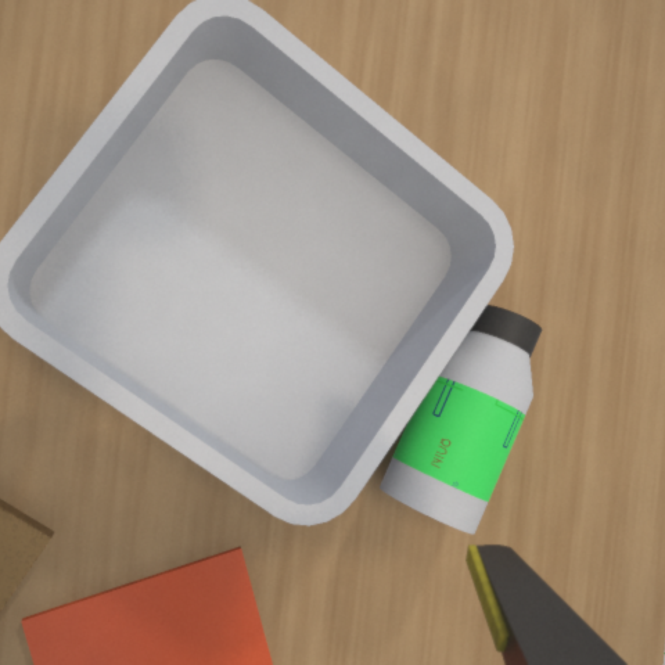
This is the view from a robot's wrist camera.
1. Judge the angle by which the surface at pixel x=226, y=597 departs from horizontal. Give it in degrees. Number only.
0
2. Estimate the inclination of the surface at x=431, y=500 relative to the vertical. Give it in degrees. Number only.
64
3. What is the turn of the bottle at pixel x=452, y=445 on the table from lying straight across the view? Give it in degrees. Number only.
65
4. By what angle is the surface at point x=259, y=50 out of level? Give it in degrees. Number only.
90
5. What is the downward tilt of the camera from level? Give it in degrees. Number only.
75
